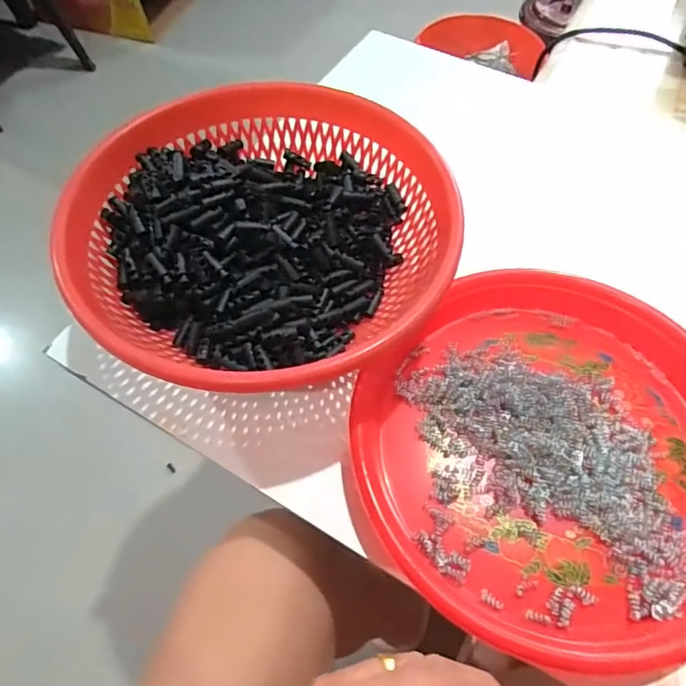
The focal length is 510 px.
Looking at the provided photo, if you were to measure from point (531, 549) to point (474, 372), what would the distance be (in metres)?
0.12

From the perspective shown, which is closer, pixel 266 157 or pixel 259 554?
pixel 259 554

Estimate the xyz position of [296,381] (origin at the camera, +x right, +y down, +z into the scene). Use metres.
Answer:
(-0.025, 0.021, 0.284)

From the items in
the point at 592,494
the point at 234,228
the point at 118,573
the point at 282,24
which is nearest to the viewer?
the point at 592,494

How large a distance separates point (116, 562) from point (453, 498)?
0.65 metres

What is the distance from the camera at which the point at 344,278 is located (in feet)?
1.26

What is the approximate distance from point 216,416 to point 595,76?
1.915 feet

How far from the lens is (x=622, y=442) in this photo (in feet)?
1.11

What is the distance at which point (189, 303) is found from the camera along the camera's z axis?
14.06 inches

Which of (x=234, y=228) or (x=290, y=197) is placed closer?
(x=234, y=228)

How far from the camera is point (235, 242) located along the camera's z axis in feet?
1.21

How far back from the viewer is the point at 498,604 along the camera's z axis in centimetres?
29.7

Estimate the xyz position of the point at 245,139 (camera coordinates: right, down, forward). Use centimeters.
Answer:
(-7.9, -16.6, 41.9)

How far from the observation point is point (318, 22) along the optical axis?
164.6 cm

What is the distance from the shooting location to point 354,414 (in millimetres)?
333

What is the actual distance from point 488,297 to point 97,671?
0.75 meters

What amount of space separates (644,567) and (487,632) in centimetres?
10.2

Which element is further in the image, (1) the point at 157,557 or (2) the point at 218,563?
(1) the point at 157,557

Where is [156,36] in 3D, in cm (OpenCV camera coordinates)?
(-53.0, -87.2, 146.2)

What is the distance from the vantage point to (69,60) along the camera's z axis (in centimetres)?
140.2

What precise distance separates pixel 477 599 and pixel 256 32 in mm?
1784

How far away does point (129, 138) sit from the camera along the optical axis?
370 mm

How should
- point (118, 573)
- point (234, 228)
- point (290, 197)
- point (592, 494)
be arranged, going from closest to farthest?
point (592, 494) < point (234, 228) < point (290, 197) < point (118, 573)
